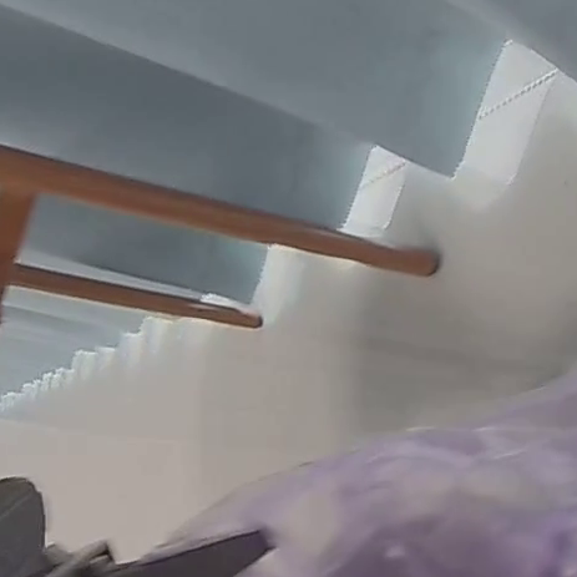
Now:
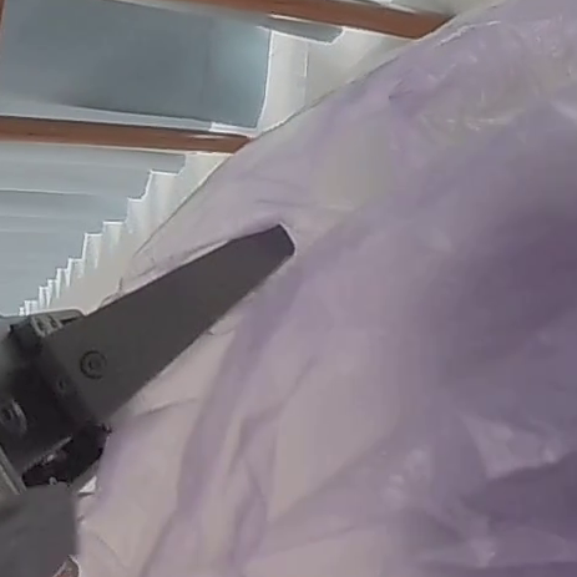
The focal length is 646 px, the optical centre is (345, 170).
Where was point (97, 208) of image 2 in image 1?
[94, 335]
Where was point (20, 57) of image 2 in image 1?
[43, 217]
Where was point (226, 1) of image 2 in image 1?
[235, 231]
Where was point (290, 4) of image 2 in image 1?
[292, 237]
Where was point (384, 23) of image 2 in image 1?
[374, 257]
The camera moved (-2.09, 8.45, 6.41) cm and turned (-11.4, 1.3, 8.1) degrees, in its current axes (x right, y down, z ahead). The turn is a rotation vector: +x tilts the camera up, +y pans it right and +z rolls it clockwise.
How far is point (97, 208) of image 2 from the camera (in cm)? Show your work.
Match in image 1: (94, 335)
Lens distortion: too large to triangulate
Depth ≈ 123.3 cm
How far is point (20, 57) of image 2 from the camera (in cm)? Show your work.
Match in image 1: (43, 217)
Lens distortion: too large to triangulate
Depth ≈ 65.1 cm
